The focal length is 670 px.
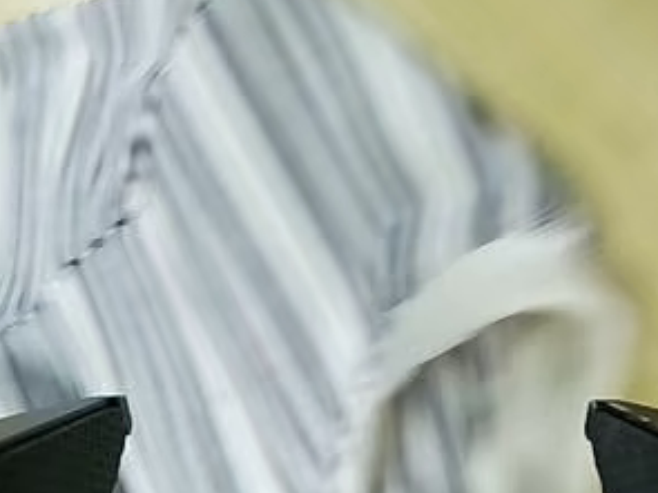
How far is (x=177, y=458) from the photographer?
0.552 feet

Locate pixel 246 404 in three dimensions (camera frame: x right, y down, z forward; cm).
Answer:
(-1.9, 3.7, 15.5)

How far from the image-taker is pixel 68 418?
83 mm

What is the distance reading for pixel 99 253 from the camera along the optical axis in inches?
7.66

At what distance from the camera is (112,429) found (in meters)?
0.09

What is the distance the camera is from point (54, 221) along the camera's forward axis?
21.6cm

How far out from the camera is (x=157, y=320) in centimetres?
17.7

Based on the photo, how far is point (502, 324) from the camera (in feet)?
0.40

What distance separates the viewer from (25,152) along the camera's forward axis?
226 mm

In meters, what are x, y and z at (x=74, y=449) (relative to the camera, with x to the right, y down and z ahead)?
(-0.031, 0.025, 0.082)

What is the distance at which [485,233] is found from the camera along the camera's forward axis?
136mm

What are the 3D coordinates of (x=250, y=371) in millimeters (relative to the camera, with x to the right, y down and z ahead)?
(-18, 29, 155)
